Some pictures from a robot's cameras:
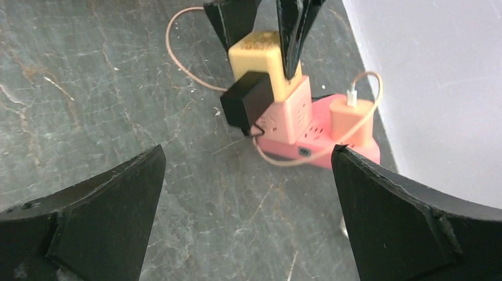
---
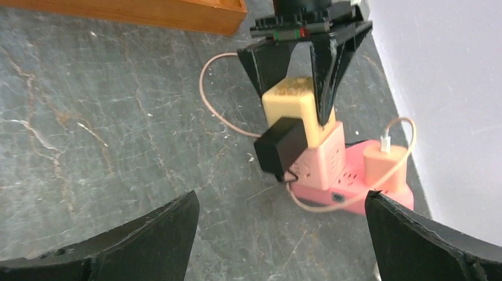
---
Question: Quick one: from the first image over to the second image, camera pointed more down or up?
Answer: up

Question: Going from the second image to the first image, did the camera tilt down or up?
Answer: down

